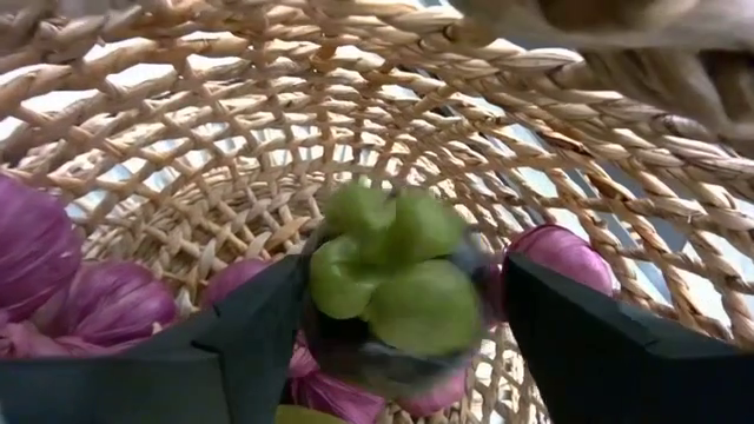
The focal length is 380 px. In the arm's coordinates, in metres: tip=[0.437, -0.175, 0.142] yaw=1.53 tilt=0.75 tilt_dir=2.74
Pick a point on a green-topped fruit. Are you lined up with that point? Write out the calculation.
Green-topped fruit: at (395, 283)
Spot straight below the gripper: (411, 273)
Offset right in the image ≈ -0.010 m
Offset up in the image ≈ -0.004 m
Image right, in the arm's axes = (cos(yaw), sin(yaw)) = (cos(1.53), sin(1.53)) = (0.041, 0.999)
Image up, in the arm's axes = (-sin(yaw), cos(yaw)) = (-0.999, 0.041)
Move = offset right × image right + offset up × image up = -0.010 × (0.041, 0.999) + (-0.004) × (-0.999, 0.041) = (0.004, -0.010) m
Target = tip + move = (0.437, -0.175) + (0.004, -0.010) = (0.441, -0.185) m
Distance to move = √(0.004² + (-0.010)²) = 0.011 m
Lined up (within 0.02 m)? 0.011 < 0.02, so yes
